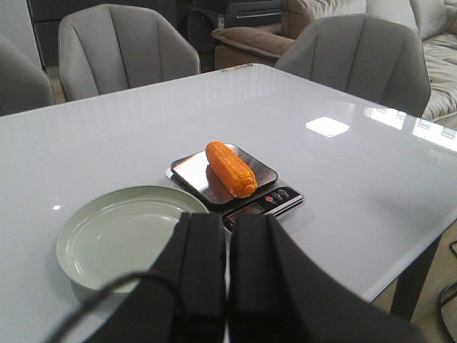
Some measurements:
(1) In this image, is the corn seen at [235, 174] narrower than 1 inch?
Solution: No
